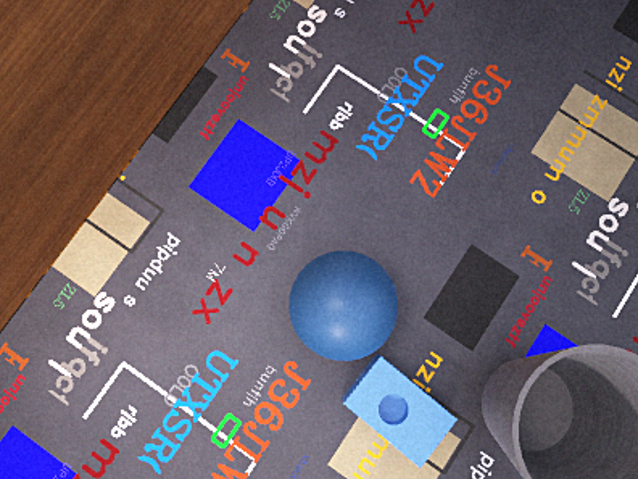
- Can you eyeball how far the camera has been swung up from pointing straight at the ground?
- Approximately 8 degrees
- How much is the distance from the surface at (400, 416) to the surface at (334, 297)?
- Approximately 10.1 cm
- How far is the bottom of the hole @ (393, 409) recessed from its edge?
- Approximately 1.2 cm
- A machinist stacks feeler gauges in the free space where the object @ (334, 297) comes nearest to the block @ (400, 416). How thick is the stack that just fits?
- Approximately 0.7 cm
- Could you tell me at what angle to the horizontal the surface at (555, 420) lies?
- Approximately 0 degrees
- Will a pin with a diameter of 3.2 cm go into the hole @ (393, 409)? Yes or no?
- No
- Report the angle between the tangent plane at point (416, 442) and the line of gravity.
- Approximately 90 degrees
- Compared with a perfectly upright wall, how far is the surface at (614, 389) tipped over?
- Approximately 8 degrees
